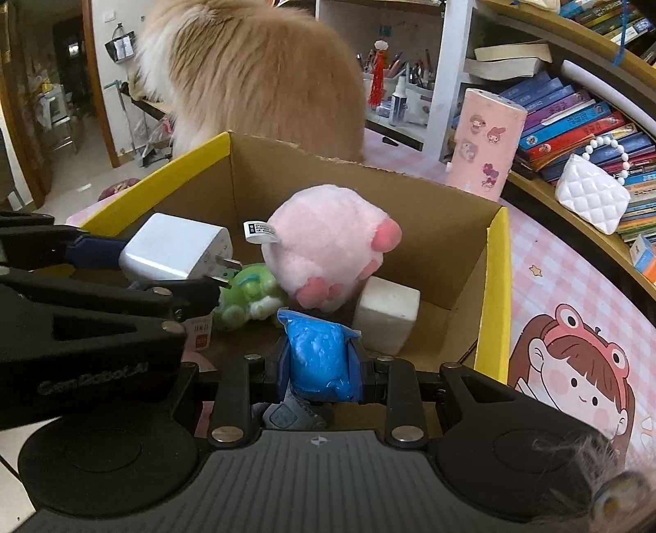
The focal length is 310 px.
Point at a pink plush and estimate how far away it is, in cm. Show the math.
Position in the image: (328, 242)
Edges: (280, 286), (365, 200)
Size in pixels = sqrt((365 - 280)^2 + (286 - 200)^2) = 121 px
Real size: about 7.7 cm
Depth = focal length * real size / size in pixels = 310 * 7.7 / 121 = 19.7 cm
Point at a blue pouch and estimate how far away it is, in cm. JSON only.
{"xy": [317, 356], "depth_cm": 12.8}
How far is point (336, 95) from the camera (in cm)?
30.9
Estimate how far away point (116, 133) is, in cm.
187.6
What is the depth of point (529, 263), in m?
0.318
